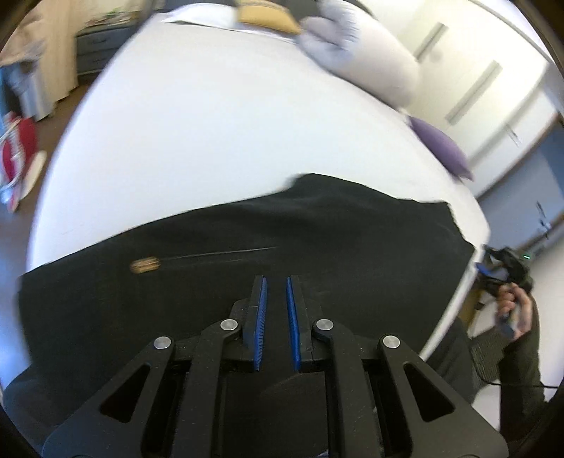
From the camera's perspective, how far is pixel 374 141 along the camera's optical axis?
58.0 centimetres

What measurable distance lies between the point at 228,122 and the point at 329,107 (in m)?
0.383

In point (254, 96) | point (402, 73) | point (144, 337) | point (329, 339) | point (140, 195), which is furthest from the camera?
point (402, 73)

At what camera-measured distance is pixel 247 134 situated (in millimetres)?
343

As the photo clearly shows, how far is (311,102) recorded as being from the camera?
54.2 cm

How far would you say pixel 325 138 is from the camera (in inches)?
17.50

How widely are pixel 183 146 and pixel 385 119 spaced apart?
36.33 inches

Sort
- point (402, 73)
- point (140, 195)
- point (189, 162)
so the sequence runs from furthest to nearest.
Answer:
1. point (402, 73)
2. point (189, 162)
3. point (140, 195)

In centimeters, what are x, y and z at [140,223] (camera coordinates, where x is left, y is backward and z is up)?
(14.1, -19.5, 0.5)

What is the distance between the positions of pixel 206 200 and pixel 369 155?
0.438m

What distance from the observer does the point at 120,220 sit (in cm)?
18.6

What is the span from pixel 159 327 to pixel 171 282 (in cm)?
3.9

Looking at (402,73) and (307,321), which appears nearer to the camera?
(307,321)

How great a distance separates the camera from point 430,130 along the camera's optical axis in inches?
35.02

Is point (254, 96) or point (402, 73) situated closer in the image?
point (254, 96)

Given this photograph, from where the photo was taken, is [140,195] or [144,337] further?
[140,195]

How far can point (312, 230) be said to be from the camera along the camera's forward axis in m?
0.246

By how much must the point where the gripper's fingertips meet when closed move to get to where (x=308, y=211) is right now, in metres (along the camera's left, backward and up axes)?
(-0.037, -0.122, 0.054)

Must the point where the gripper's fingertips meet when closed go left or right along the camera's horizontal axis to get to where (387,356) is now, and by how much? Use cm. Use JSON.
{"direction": "right", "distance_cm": 3.7}

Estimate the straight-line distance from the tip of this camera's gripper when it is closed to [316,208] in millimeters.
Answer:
153

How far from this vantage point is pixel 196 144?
0.935 ft

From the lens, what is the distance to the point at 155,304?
146 millimetres

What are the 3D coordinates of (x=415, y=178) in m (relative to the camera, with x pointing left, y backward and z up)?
(-0.447, -0.588, 0.160)

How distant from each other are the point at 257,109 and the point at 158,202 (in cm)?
29.9

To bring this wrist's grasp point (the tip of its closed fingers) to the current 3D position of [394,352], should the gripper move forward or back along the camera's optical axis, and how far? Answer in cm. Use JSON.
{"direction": "back", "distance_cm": 7.2}

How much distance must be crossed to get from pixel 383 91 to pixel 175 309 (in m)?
1.225

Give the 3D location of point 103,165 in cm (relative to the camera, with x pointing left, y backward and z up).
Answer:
(22.1, -20.6, 8.0)
